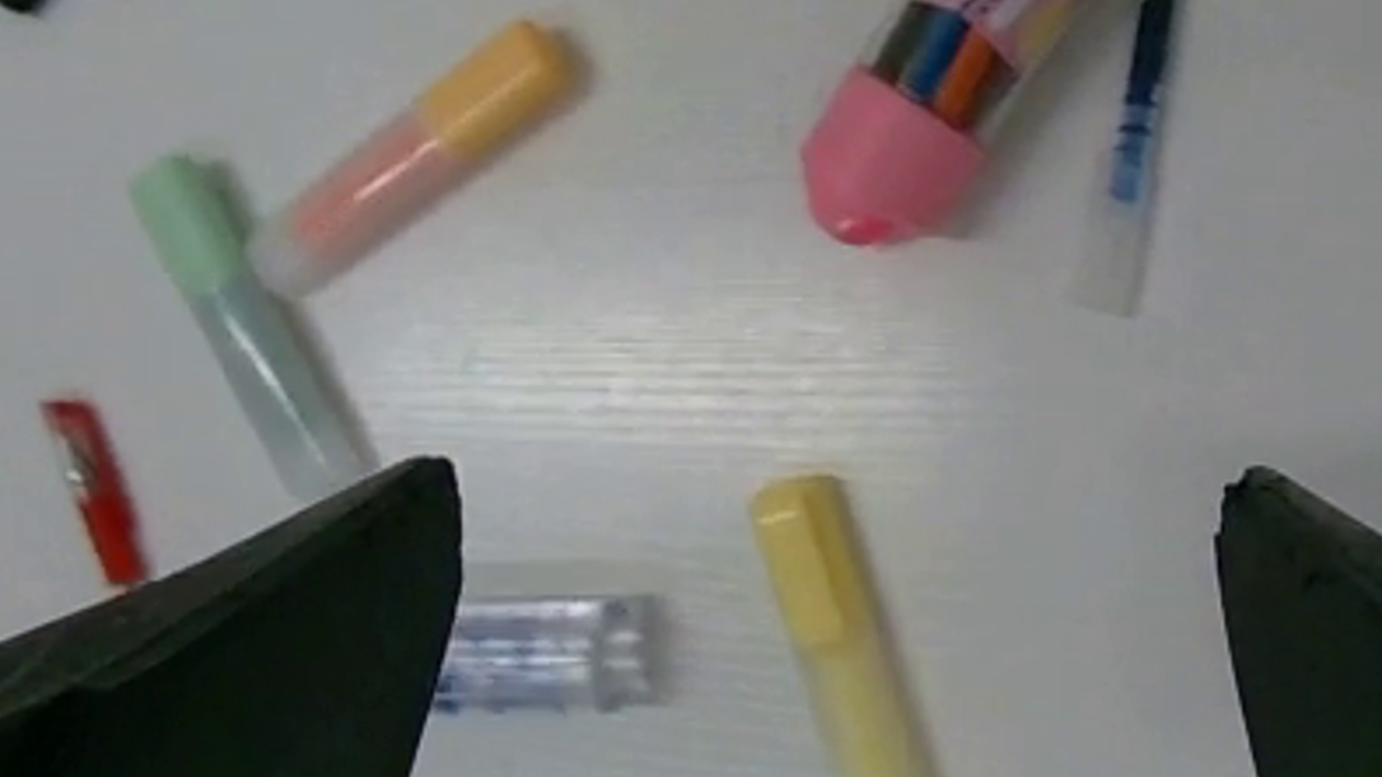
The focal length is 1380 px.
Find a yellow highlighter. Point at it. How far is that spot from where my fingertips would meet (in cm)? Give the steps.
Where the fingertips would meet: at (833, 496), depth ≈ 14.9 cm
Yellow highlighter: at (855, 691), depth ≈ 37.2 cm
Forward = object depth − fingertip depth = 37.2 − 14.9 = 22.3 cm
Right of the fingertips ≈ -0.3 cm
Down from the fingertips ≈ 8.2 cm
Straight-line distance = √(forward² + right² + down²) = √(22.3² + (-0.3)² + 8.2²) = 23.8 cm
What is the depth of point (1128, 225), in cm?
36.9
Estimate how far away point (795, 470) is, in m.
0.388
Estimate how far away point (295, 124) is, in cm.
43.0
